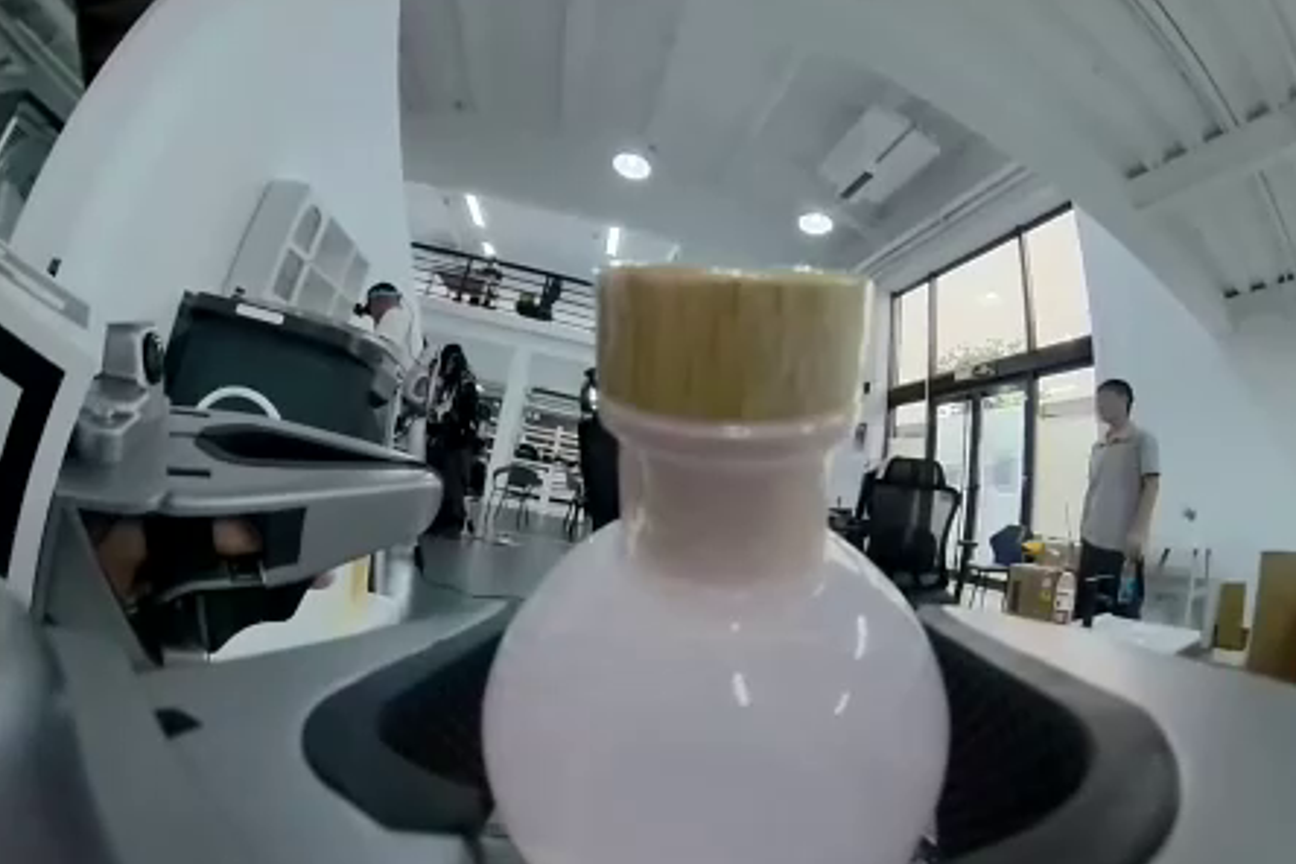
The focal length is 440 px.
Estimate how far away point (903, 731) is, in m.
0.063
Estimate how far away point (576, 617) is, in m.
0.073
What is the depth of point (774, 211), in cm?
703.2
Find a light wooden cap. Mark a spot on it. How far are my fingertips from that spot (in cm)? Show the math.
Where the fingertips would meet: pixel (685, 592), depth ≈ 10.7 cm
Light wooden cap: pixel (690, 345), depth ≈ 6.3 cm
Ahead = object depth - fingertip depth = 6.3 - 10.7 = -4.4 cm
Right of the fingertips ≈ 0.4 cm
Down from the fingertips ≈ -5.9 cm
Distance = √(ahead² + right² + down²) = √((-4.4)² + 0.4² + (-5.9)²) = 7.4 cm
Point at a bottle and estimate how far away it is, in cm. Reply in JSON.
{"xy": [716, 704], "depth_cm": 5.9}
